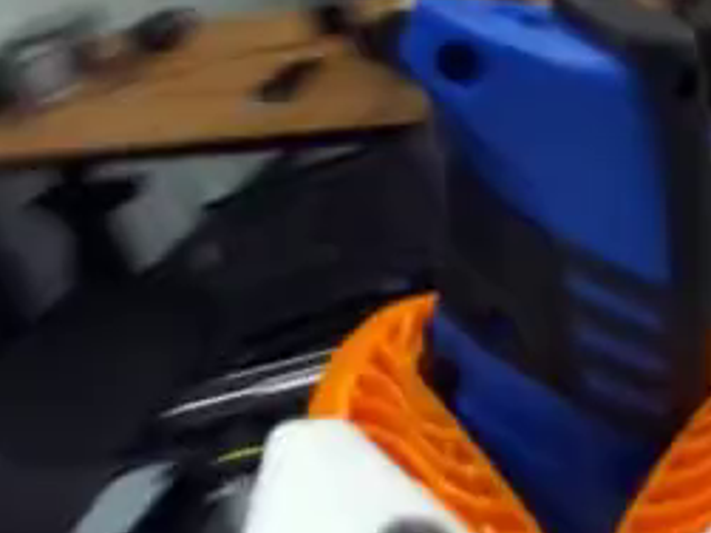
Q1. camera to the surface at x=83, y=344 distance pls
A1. 179.8 centimetres

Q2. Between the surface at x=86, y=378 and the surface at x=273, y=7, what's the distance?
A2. 158.6 centimetres

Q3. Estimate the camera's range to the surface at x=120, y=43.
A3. 216.2 centimetres

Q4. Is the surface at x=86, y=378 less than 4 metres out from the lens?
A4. yes

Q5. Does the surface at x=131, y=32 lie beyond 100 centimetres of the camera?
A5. yes

